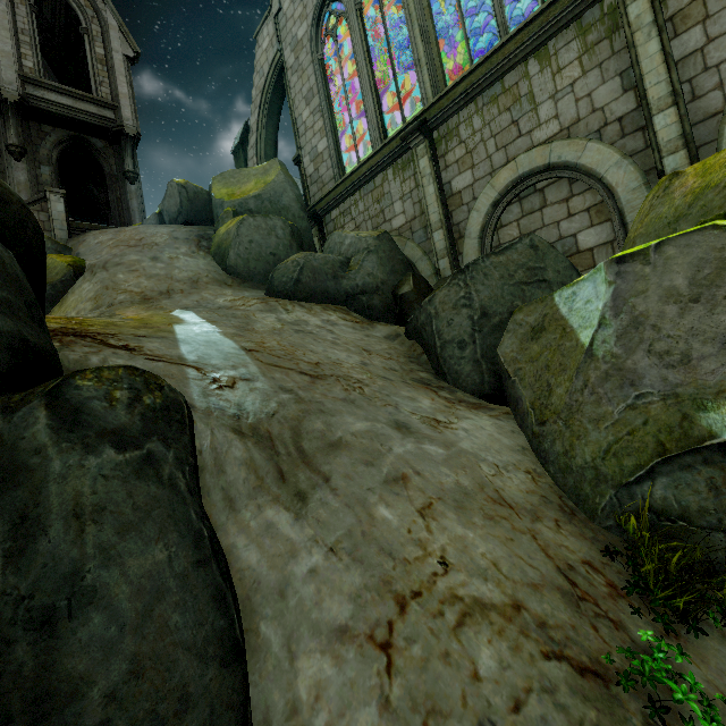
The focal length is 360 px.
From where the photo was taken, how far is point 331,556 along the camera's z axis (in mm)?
2408

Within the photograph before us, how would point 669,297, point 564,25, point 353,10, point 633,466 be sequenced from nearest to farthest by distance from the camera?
1. point 633,466
2. point 669,297
3. point 564,25
4. point 353,10

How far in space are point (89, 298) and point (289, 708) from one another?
29.1 feet

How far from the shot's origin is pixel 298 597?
86.7 inches

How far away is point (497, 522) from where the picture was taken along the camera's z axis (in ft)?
9.34

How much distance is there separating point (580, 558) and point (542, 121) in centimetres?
900

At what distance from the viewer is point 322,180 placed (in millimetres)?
14148

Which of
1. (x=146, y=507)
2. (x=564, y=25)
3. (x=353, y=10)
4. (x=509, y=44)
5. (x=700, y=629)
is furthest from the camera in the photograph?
(x=353, y=10)

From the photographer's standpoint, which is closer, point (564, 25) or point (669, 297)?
point (669, 297)

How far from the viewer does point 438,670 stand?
1.91 meters

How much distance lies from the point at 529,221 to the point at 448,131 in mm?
3501

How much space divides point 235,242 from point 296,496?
9102mm

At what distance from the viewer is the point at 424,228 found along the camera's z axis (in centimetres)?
1062

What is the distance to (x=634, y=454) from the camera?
9.90ft

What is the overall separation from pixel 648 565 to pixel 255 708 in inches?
105

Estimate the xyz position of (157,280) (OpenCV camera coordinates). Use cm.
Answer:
(-493, -197, 869)

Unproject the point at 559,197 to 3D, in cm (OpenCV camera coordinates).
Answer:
(441, -370, 814)

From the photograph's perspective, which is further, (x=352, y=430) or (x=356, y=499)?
(x=352, y=430)

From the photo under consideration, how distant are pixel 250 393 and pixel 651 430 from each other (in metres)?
3.61

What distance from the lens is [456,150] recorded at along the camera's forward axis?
9.65 m

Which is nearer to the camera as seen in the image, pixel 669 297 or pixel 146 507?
pixel 146 507

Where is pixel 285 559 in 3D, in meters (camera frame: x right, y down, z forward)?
(-0.51, 1.29, 2.37)

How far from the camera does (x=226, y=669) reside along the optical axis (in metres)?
1.58
